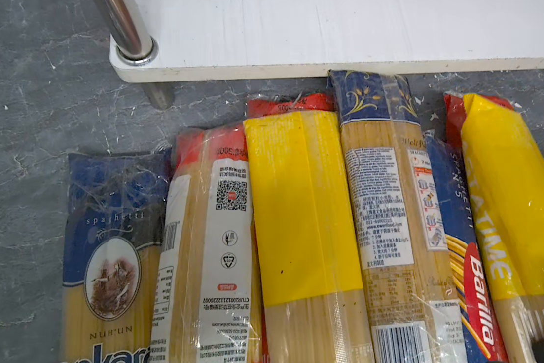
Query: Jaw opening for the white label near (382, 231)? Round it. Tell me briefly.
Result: The white label near (382, 231): about 4 cm.
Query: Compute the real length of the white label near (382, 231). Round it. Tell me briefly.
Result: 9 cm.
